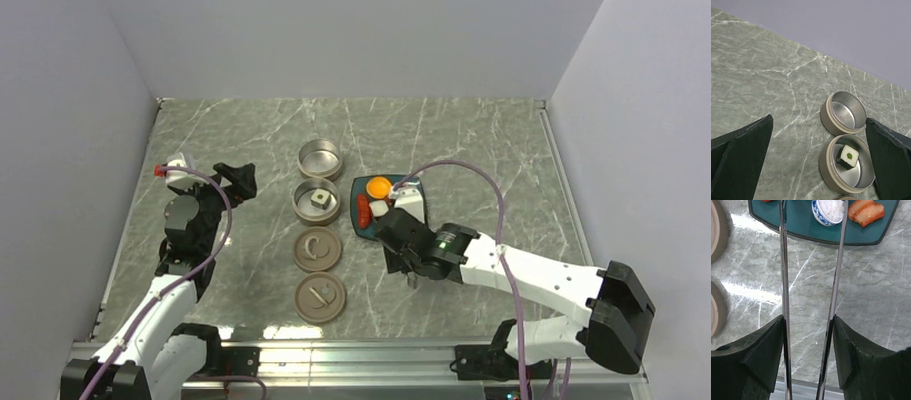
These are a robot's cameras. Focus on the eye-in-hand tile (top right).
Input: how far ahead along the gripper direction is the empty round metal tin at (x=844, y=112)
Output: Roughly 182 mm.
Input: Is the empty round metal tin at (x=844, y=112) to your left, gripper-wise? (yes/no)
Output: No.
